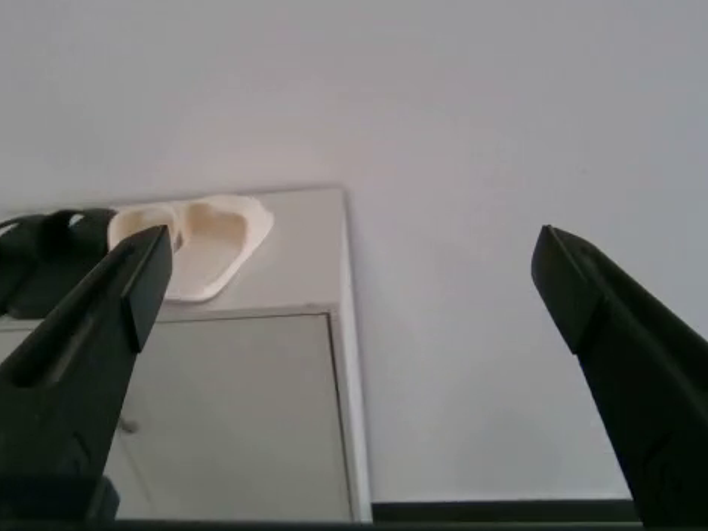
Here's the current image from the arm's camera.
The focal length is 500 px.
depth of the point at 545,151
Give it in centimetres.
76.5

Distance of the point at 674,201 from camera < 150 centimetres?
Yes

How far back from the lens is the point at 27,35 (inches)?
24.5

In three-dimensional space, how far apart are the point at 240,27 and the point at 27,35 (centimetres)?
28.4

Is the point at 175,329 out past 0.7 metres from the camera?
No

